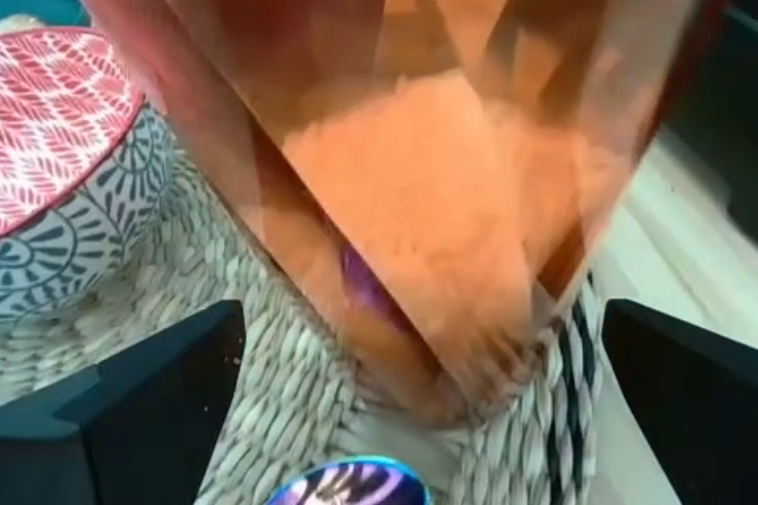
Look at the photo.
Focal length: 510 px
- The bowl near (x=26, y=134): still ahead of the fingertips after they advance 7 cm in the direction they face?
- Yes.
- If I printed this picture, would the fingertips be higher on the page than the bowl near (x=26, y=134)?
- No.
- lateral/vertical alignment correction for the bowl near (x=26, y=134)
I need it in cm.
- 15.7 cm left, 2.0 cm up.
